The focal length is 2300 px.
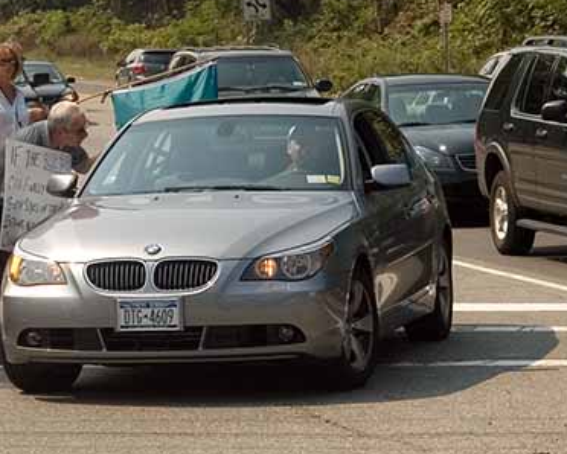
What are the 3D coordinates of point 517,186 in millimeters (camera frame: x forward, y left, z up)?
(20046, -2044, 353)

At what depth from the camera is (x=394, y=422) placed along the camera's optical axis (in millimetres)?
10667

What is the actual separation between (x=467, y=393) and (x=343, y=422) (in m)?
1.11

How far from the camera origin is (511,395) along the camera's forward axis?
11512 mm

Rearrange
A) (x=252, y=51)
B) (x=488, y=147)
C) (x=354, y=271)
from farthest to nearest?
(x=252, y=51) > (x=488, y=147) > (x=354, y=271)

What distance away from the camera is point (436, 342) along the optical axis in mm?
13893

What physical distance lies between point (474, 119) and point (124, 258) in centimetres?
1460

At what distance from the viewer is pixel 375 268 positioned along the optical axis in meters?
12.1

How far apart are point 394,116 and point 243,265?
1435 cm

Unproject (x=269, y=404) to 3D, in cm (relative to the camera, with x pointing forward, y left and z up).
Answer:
(1134, 7, -87)

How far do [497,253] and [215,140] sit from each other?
8.10 m

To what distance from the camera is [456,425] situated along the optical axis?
1055 cm

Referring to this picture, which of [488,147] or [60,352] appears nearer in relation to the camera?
[60,352]

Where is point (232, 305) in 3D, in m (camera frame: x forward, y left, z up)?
(11.15, 0.25, -0.38)

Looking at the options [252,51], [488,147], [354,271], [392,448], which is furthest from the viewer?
[252,51]

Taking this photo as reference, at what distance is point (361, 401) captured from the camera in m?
11.4

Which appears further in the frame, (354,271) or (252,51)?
(252,51)

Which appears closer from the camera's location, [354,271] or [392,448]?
[392,448]

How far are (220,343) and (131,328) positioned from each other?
0.44 m

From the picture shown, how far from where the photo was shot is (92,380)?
41.2 ft

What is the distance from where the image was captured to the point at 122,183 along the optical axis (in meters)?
12.6

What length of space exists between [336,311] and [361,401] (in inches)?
18.3

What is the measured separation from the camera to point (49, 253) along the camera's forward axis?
37.8ft
